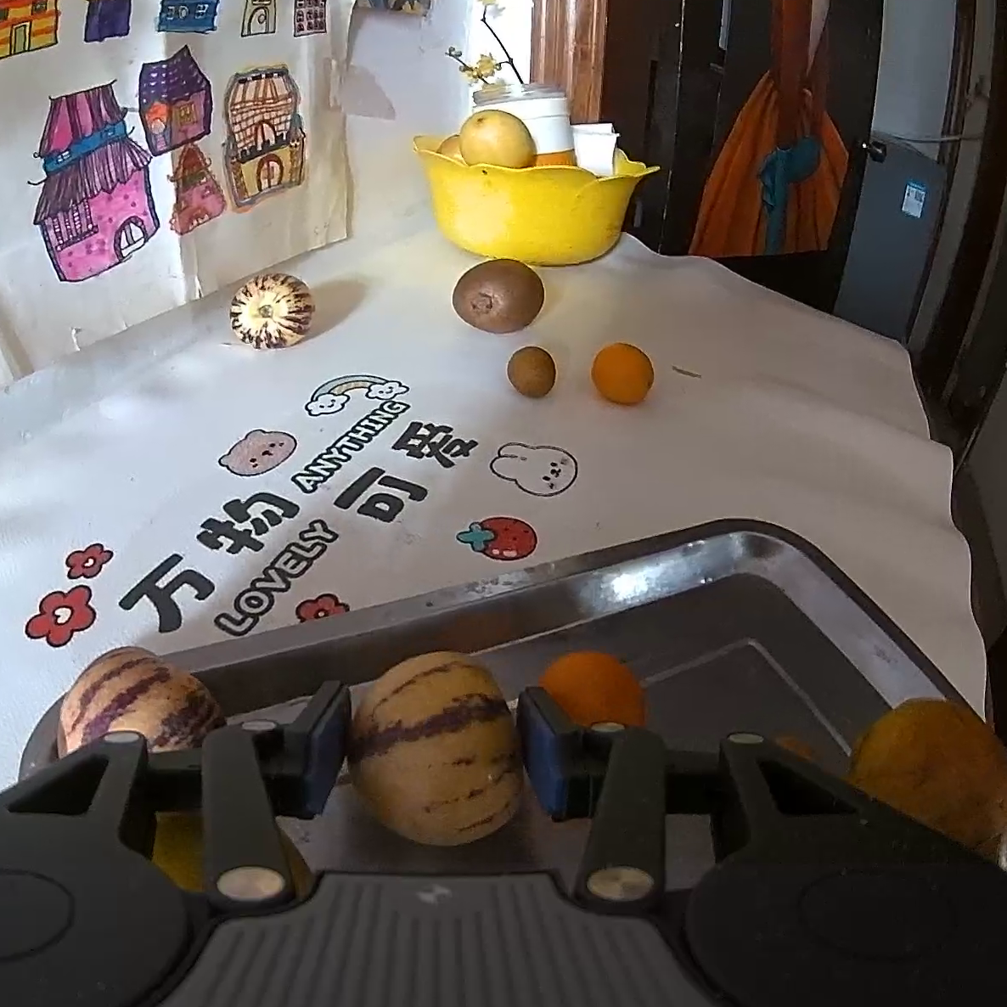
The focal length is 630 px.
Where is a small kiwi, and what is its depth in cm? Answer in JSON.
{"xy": [531, 370], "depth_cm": 33.0}
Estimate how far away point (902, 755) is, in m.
0.122
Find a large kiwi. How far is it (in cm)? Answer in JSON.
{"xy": [498, 295], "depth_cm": 37.2}
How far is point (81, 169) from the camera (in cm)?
25.7
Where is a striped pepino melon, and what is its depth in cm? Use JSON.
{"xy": [436, 745], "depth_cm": 12.1}
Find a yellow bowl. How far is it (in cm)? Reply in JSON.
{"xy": [528, 211], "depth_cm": 44.2}
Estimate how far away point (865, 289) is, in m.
1.421
